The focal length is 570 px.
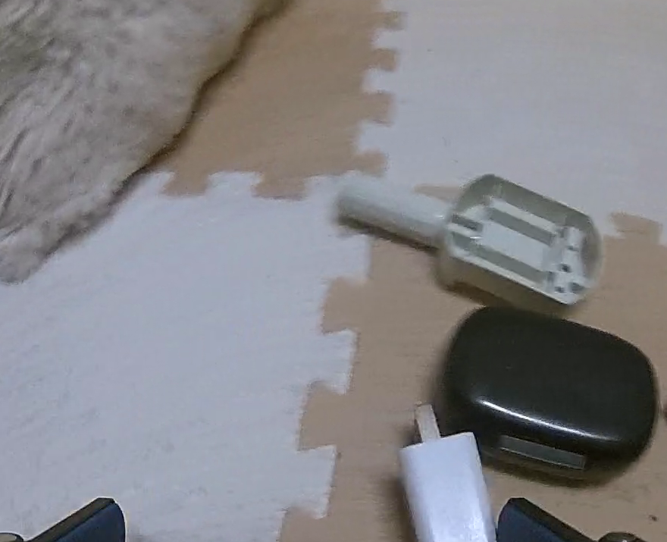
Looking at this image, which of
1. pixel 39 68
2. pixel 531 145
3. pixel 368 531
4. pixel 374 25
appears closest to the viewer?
pixel 368 531

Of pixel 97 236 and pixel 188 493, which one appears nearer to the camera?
pixel 188 493

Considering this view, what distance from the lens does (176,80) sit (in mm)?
256

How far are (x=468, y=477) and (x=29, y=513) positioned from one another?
16.4 cm

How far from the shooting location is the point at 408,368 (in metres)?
0.21

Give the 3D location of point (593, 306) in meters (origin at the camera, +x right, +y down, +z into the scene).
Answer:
(0.108, 0.011, 0.217)

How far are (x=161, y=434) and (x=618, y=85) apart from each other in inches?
12.32

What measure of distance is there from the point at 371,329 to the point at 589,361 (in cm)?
8.4

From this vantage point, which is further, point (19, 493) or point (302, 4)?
point (302, 4)

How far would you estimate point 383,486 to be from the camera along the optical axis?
0.18 meters

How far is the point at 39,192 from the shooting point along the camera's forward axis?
0.23 metres

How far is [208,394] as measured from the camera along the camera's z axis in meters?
0.21

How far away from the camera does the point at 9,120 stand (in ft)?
0.68

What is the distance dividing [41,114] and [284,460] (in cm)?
17.6

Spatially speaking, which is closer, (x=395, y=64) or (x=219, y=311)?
(x=219, y=311)

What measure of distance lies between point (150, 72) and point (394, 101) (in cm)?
12.6

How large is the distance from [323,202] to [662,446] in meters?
0.18

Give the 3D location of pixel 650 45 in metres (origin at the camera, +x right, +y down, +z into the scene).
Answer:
(0.217, -0.166, 0.327)

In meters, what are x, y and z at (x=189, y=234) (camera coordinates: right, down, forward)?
(-0.064, -0.017, 0.250)

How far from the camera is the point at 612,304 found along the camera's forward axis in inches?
8.56

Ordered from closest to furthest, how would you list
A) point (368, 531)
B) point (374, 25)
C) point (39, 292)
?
point (368, 531), point (39, 292), point (374, 25)

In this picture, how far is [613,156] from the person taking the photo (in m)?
0.27

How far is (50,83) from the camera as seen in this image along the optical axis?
0.21m
